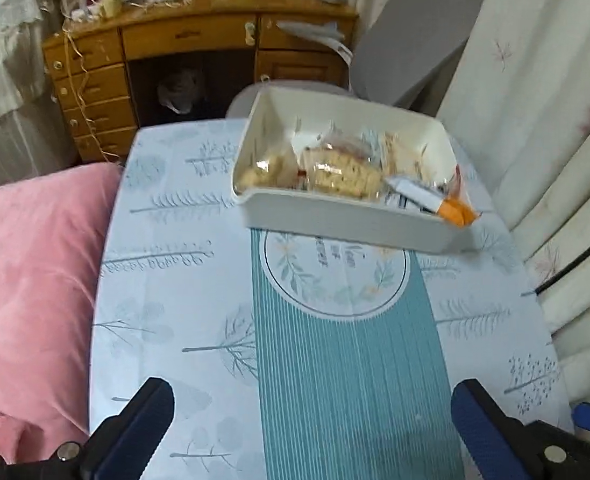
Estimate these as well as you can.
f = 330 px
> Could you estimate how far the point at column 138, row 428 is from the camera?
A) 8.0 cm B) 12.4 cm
A) 8.0 cm
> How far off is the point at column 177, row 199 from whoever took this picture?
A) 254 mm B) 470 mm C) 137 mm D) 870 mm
B) 470 mm
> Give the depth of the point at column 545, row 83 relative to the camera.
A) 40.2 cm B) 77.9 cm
A) 40.2 cm
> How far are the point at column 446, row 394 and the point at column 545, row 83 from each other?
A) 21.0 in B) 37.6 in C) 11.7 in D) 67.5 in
A) 21.0 in
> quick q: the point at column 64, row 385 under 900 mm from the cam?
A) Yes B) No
A) Yes
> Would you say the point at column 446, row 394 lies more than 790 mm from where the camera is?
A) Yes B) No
B) No
